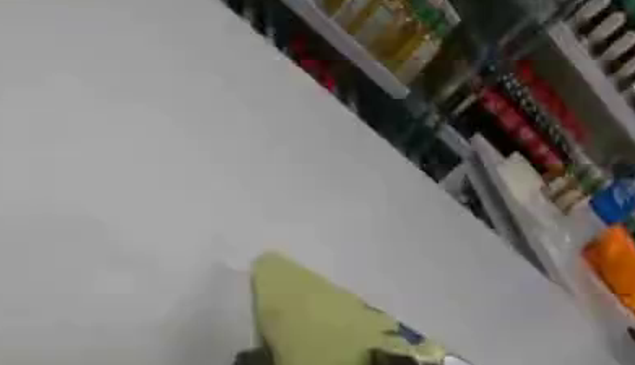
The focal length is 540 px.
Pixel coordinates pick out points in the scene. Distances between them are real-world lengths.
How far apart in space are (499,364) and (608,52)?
4.322 ft

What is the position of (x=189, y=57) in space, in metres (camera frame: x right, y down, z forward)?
(-0.086, -0.083, 0.361)

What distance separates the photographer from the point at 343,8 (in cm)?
122.3

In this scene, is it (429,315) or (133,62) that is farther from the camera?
(429,315)

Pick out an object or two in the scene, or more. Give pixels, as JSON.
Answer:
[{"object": "T-shirt", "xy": [314, 328]}]

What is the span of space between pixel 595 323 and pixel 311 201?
520 millimetres

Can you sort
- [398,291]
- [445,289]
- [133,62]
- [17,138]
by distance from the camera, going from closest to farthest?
[17,138]
[133,62]
[398,291]
[445,289]

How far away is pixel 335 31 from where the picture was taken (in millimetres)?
1225

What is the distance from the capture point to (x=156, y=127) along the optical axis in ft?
0.92

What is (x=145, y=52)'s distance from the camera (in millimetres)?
322

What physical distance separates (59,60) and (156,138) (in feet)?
0.19

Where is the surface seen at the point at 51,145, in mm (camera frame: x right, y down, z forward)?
(-110, -15, 216)

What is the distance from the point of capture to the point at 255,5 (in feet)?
4.28

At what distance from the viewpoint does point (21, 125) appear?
0.21 metres

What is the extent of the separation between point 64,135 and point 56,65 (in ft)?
0.15

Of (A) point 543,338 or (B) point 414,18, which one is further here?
(B) point 414,18

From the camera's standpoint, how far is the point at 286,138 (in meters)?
0.39

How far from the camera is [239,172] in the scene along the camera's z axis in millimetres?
310
